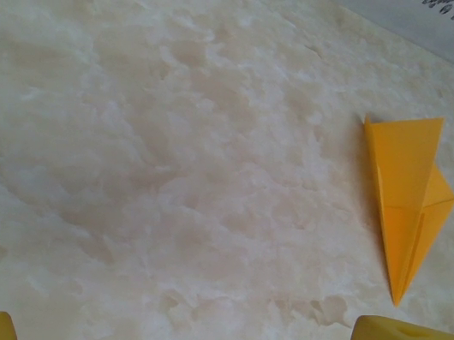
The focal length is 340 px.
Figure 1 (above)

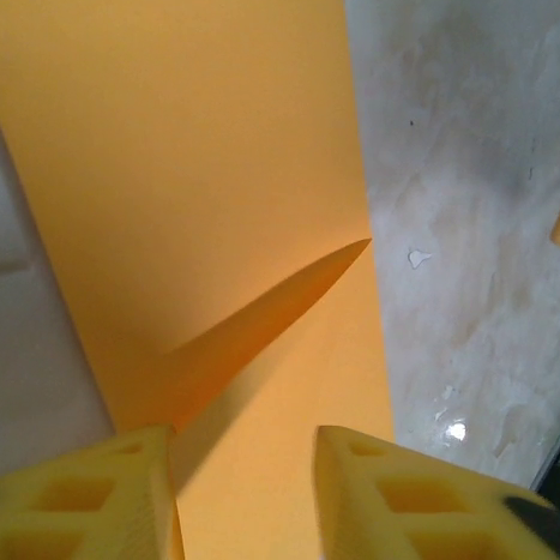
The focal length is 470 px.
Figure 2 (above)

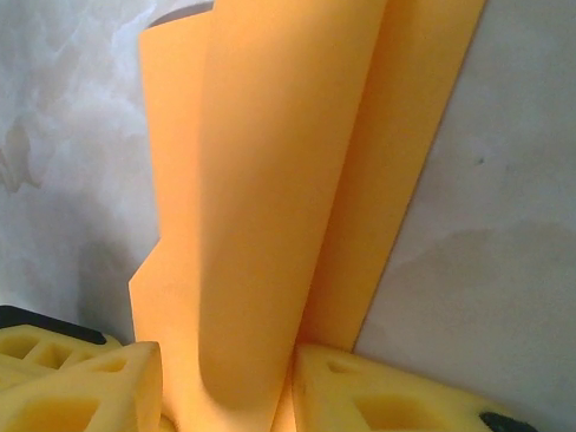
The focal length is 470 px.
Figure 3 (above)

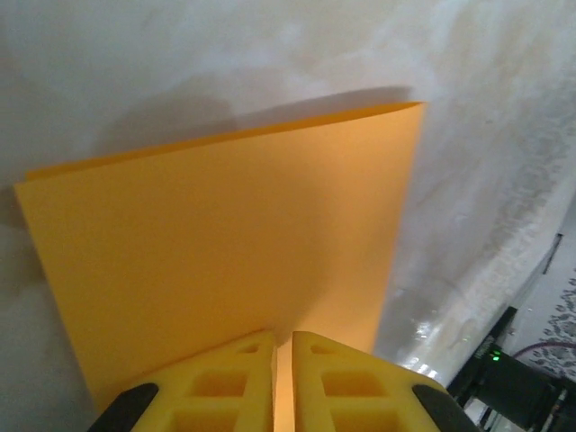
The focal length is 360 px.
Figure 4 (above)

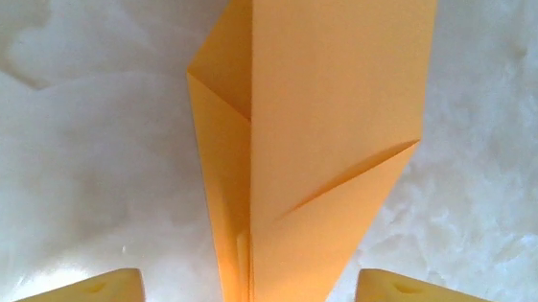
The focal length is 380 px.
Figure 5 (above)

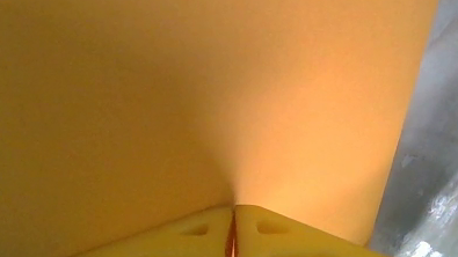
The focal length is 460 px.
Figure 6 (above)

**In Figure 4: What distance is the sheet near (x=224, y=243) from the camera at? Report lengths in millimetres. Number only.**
70

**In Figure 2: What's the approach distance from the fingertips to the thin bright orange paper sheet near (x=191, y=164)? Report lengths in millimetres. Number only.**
34

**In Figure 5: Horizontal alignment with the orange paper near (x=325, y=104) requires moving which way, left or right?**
right

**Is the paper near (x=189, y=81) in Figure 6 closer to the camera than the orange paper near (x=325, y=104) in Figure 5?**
Yes

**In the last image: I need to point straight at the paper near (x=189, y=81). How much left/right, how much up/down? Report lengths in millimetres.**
6 left, then 39 up

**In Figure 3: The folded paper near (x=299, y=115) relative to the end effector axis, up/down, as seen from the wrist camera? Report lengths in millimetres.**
52 up

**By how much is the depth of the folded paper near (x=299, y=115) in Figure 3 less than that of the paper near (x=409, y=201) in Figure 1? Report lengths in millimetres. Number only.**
259

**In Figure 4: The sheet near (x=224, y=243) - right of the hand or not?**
No

